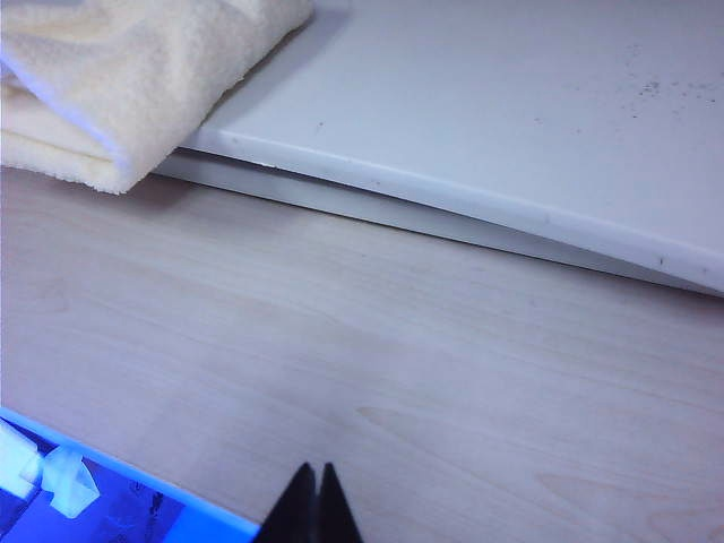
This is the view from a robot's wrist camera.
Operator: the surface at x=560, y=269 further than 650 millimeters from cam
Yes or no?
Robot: no
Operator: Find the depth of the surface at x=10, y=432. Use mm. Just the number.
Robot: 228
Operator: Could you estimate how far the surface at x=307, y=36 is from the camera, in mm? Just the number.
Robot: 359
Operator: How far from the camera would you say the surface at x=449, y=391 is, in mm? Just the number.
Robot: 223
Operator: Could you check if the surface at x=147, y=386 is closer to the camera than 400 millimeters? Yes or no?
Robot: yes
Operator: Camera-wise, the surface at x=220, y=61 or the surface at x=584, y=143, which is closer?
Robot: surface at x=584, y=143
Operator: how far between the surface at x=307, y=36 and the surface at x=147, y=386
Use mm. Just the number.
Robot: 254
